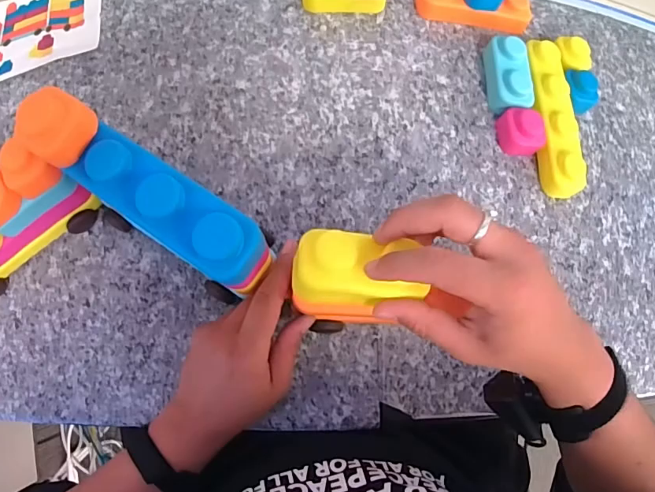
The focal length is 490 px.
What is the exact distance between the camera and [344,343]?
1.436 ft

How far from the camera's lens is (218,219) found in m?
0.283

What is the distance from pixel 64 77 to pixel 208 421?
16.33 inches

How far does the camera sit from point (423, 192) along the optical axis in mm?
467

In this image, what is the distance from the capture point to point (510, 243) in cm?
26.8

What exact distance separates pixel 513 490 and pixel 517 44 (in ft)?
1.645

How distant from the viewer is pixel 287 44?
1.611 feet

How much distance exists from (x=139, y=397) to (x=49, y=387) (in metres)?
0.101

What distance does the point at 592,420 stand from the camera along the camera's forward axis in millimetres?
299

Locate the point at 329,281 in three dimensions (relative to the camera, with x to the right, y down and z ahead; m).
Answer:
(0.001, 0.022, 0.300)

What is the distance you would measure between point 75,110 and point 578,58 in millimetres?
514

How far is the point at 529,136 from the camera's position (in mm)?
452

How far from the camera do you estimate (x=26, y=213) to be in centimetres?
35.9

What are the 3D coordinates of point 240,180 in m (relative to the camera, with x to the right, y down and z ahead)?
(-0.083, -0.064, 0.461)

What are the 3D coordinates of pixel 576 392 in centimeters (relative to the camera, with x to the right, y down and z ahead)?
(17.5, 9.5, 29.3)

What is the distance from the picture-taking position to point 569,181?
442 mm

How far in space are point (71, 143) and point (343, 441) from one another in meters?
0.374
